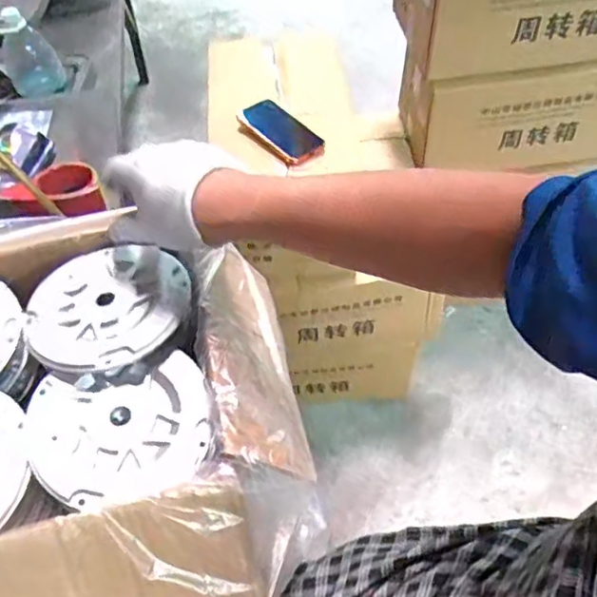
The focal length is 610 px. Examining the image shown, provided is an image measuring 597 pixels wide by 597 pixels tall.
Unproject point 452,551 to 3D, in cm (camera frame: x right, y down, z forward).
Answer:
(12.4, 20.5, 49.3)

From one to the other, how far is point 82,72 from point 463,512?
4.392 ft

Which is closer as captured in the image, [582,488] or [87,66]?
[582,488]

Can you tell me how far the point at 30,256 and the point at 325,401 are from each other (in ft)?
3.047

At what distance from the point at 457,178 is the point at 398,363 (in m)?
0.978

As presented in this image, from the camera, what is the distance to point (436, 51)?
1.084m

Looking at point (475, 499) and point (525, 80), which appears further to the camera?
point (475, 499)

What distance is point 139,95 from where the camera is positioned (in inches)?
87.89

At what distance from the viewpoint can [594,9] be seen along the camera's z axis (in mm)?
982

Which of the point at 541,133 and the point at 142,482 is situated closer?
the point at 142,482

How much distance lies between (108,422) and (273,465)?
0.425 feet

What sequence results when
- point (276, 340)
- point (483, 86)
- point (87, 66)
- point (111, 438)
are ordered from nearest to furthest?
point (111, 438), point (276, 340), point (483, 86), point (87, 66)

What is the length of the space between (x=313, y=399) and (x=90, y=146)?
2.392ft

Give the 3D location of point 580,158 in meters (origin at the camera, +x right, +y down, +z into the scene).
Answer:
(0.566, -0.281, 1.223)

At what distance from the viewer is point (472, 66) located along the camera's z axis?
3.591ft

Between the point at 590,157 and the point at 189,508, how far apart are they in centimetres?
113.4

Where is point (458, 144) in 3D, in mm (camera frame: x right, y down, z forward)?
(319, -306, 1215)

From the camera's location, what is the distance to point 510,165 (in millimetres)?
1245

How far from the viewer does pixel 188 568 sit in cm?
41.8

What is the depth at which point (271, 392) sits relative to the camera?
20.40 inches

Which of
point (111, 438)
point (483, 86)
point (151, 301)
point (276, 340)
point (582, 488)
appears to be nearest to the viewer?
point (111, 438)

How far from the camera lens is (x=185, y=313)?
0.502m

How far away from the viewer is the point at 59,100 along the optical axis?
41.68 inches
